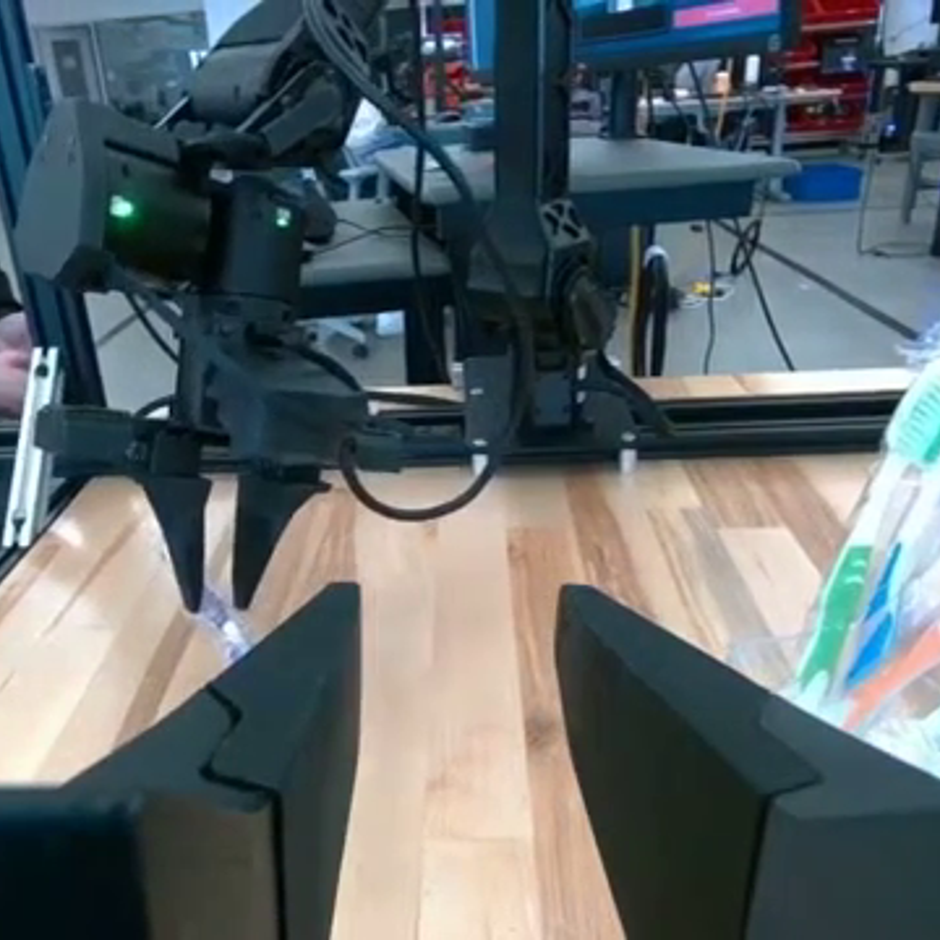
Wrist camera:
Centering the tool tip on the toothbrush at column 938, row 403 calls for a sideways translation of 14.8 centimetres to the right.
From where the picture was taken, the toothbrush at column 938, row 403 is about 23.9 centimetres away.
